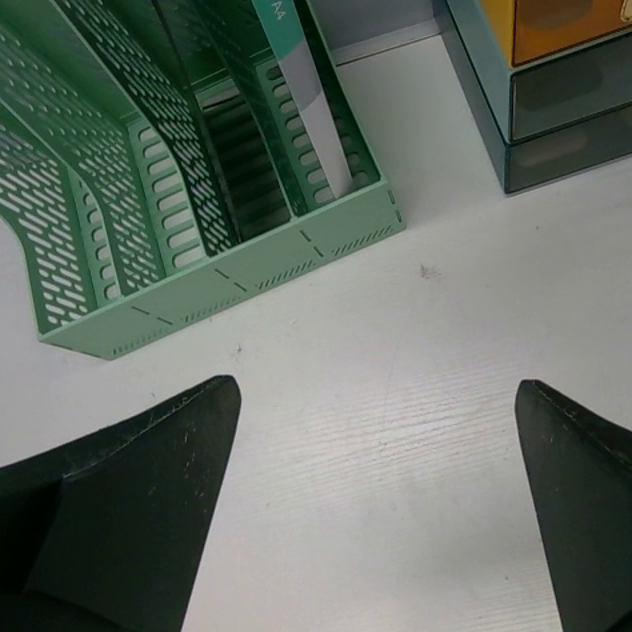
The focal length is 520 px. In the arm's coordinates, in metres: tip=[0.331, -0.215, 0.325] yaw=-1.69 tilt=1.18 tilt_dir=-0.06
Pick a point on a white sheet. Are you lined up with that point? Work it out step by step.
White sheet: pixel (308, 107)
Spot straight below the gripper: (440, 453)
Gap right in the picture ≈ -0.067 m
Gap up in the picture ≈ 0.197 m
Picture right, in the arm's axes = (cos(yaw), sin(yaw)) = (cos(-1.69), sin(-1.69)) = (-0.119, -0.993)
Picture up, in the arm's axes = (-sin(yaw), cos(yaw)) = (0.993, -0.119)
Move = gap right × picture right + gap up × picture up = -0.067 × (-0.119, -0.993) + 0.197 × (0.993, -0.119) = (0.204, 0.043) m
Target = tip + move = (0.331, -0.215) + (0.204, 0.043) = (0.535, -0.172) m
Distance to move = √(0.204² + 0.043²) = 0.208 m
Lined up (within 0.02 m)? 0.208 ≥ 0.02, so no
